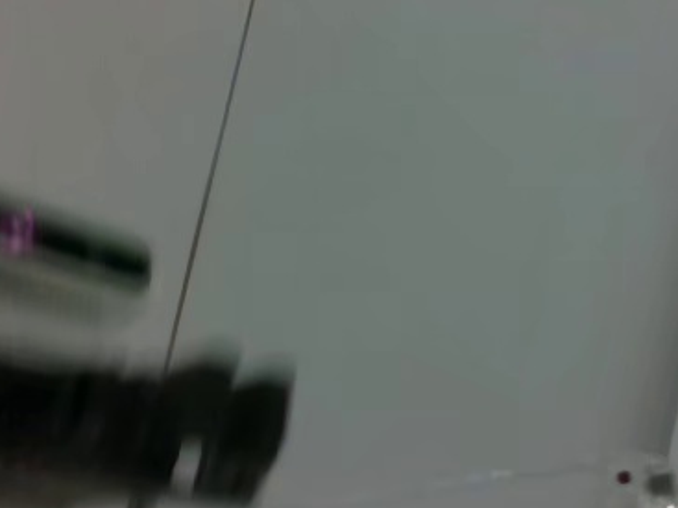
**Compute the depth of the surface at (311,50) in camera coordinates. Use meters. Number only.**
0.698

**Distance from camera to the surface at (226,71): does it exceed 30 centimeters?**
yep

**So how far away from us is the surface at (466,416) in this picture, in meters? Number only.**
0.760

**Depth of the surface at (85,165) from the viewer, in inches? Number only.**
26.8

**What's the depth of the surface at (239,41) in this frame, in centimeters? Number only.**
68.9

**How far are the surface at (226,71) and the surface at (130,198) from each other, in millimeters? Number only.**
97

